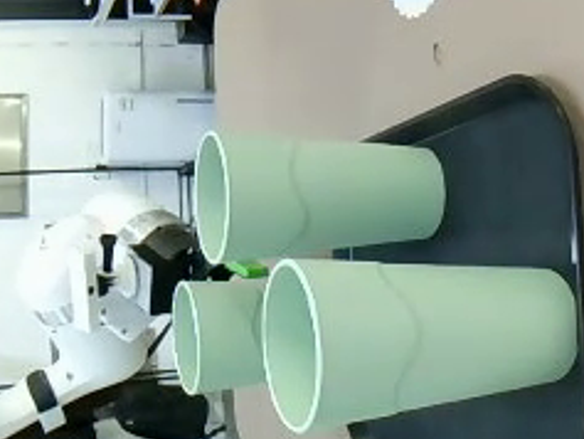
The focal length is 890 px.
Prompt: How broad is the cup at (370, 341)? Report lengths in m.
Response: Approximately 0.071m

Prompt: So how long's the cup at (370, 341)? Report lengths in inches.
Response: Approximately 6.7in

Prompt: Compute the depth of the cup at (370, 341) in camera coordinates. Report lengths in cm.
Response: Approximately 41.7cm

